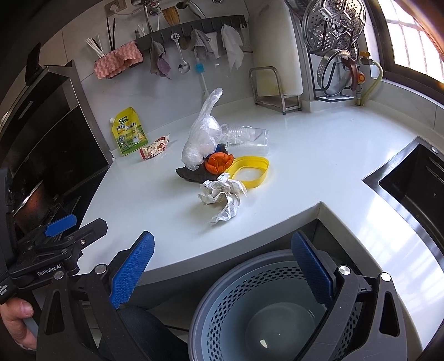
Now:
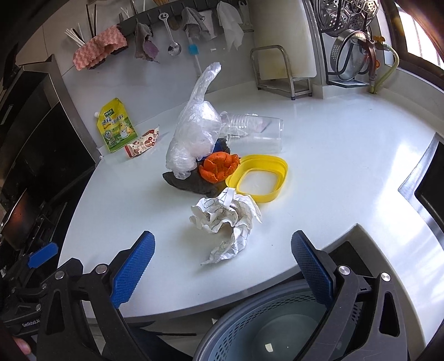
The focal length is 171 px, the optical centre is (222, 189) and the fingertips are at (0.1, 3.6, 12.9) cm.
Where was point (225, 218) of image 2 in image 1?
[222, 191]
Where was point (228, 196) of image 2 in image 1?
[224, 177]
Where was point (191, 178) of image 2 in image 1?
[198, 170]
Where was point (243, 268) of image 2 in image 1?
[234, 228]
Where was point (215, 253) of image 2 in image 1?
[214, 218]
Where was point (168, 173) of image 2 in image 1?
[181, 168]
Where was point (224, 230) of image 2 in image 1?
[222, 205]
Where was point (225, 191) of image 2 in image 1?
[222, 174]
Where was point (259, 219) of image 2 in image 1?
[245, 194]
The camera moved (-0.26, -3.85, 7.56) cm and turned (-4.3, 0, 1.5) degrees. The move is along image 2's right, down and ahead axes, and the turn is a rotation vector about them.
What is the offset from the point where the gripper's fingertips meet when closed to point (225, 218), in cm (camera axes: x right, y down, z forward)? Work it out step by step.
In image 1: (222, 191)
Lens distortion: small
Corrected for the turn = (222, 191) rotated by (4.3, 0, -1.5) degrees = (222, 178)
Parallax in y = 178 - 218 = -40 px
Pixels from centre = 178 - 189 = -11 px
Depth = (focal length × move down - pixels from centre × move ahead) / parallax = (171 × (-3.85) - (-11) × 7.56) / (-40) = (-658.35 - (-83.16)) / (-40) = -575.19 / (-40) = 14.4 cm
Right of the camera = (x - centre x) × depth / focal length = (225 - 222) × 14.4 / 171 = 0.3 cm
Down from the camera = (y - centre y) × depth / focal length = (218 - 189) × 14.4 / 171 = 2.4 cm
Offset = (right, down, depth) - fingertips = (0.3, 2.4, 14.4) - (0.1, 3.6, 12.9) = (0.2, -1.2, 1.5) cm
Between the fingers? no
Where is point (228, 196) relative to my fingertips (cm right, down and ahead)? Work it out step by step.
In image 1: (224, 177)
Lens distortion: small
Corrected for the turn = (224, 177) rotated by (4.3, 0, -1.5) degrees = (224, 164)
Parallax in y = 164 - 196 = -32 px
Pixels from centre = 164 - 189 = -25 px
Depth = (focal length × move down - pixels from centre × move ahead) / parallax = (171 × (-3.85) - (-25) × 7.56) / (-32) = (-658.35 - (-189)) / (-32) = -469.35 / (-32) = 14.7 cm
Right of the camera = (x - centre x) × depth / focal length = (228 - 222) × 14.7 / 171 = 0.5 cm
Down from the camera = (y - centre y) × depth / focal length = (196 - 189) × 14.7 / 171 = 0.6 cm
Offset = (right, down, depth) - fingertips = (0.5, 0.6, 14.7) - (0.1, 3.6, 12.9) = (0.4, -3.0, 1.8) cm
Between the fingers? no
